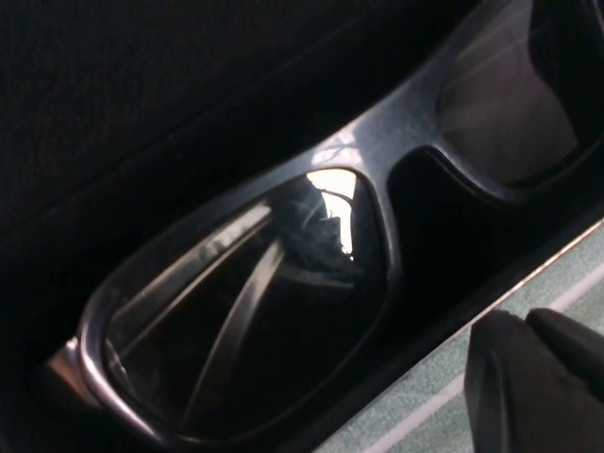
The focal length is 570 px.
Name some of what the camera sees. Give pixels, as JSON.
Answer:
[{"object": "case wall", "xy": [444, 322]}]

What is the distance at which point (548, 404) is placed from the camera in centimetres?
7.8

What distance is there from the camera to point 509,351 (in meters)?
0.094

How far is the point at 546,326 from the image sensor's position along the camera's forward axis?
0.336ft

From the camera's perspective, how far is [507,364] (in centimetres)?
9.0

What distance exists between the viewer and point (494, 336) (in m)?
0.101

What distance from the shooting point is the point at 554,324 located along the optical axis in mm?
102

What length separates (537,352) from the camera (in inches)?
3.65

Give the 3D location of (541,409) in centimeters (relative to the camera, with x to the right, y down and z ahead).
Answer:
(3.2, 2.3, 7.6)

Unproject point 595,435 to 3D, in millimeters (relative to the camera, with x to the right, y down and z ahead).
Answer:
(36, 24, 70)

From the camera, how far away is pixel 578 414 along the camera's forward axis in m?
0.075
